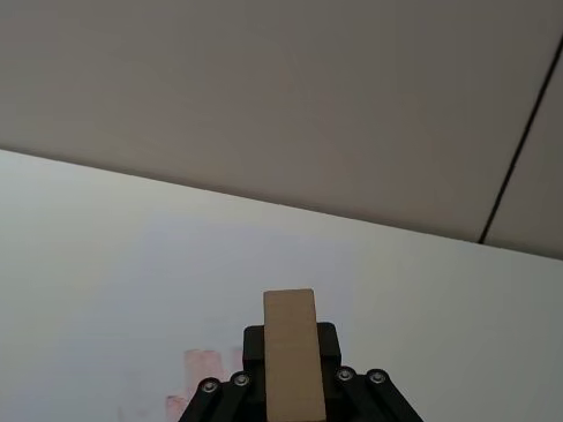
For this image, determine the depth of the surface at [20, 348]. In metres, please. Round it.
0.34

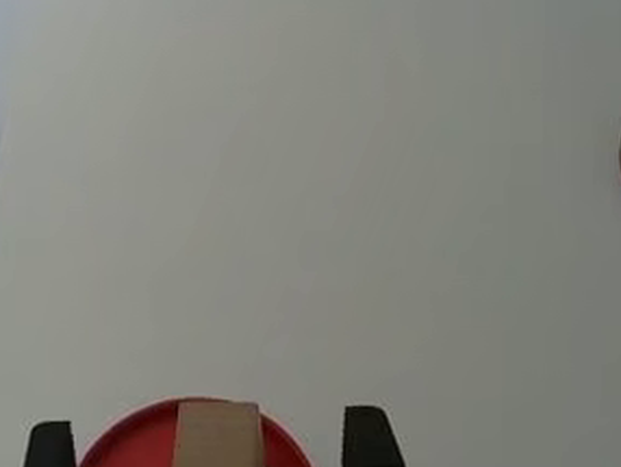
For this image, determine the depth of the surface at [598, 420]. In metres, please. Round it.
0.25

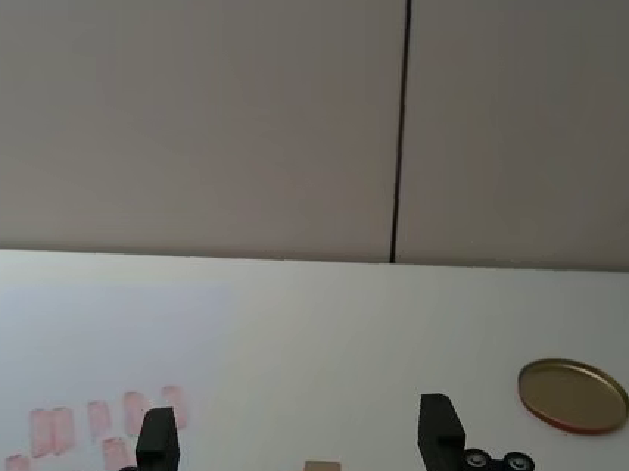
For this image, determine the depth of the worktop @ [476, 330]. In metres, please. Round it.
0.46

